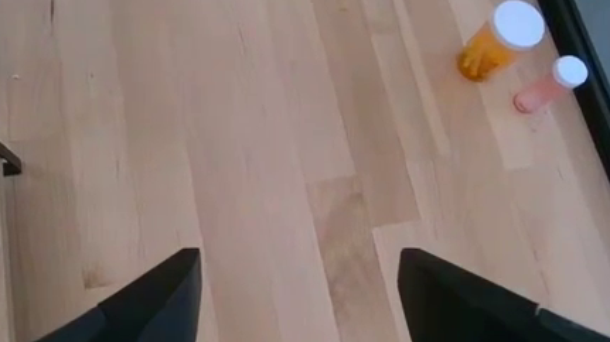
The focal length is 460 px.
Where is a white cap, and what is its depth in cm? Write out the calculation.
Position in the image: (518, 24)
Endpoints: (491, 25), (544, 25)
Span in pixels = 544 − 491 = 53 px
Actual span ≈ 4.5 cm
Distance = focal length × actual span ÷ span in pixels = 460 × 4.5 ÷ 53 = 39.1 cm
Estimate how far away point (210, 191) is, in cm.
38.0
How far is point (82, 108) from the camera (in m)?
0.386
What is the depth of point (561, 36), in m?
0.454
